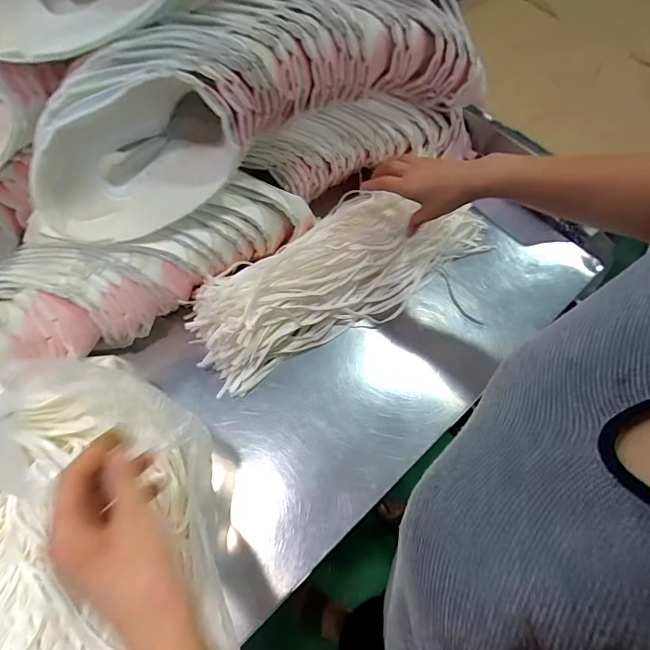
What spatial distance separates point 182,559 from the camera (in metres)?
0.431

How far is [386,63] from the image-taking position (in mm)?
597

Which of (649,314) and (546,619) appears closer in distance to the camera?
(546,619)

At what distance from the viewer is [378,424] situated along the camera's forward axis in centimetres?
56.1

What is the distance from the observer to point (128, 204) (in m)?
0.484

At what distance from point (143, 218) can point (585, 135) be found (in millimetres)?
1082

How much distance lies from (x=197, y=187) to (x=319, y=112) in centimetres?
22.2

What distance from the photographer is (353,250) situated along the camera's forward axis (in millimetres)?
588

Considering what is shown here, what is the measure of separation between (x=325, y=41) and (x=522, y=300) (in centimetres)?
47.1

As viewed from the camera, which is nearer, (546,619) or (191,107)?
(546,619)

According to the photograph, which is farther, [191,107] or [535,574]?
[191,107]

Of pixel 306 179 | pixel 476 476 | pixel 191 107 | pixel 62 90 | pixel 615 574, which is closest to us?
pixel 615 574

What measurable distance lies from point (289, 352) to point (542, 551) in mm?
435

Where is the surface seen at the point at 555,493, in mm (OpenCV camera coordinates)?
(101, 74, 184)

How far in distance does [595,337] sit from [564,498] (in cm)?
10.8

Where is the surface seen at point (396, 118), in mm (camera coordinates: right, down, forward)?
(111, -320, 647)

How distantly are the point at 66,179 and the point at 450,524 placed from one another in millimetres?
486

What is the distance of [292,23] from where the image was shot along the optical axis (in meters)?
0.486

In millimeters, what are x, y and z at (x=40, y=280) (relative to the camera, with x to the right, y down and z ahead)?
(-321, -50, 472)

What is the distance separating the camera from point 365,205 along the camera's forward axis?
2.077 ft

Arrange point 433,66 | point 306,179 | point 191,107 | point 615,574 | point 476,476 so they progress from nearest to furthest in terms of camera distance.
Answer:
point 615,574 → point 476,476 → point 191,107 → point 433,66 → point 306,179

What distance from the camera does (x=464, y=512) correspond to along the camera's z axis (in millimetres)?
205

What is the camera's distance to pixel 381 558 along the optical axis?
117.4 cm
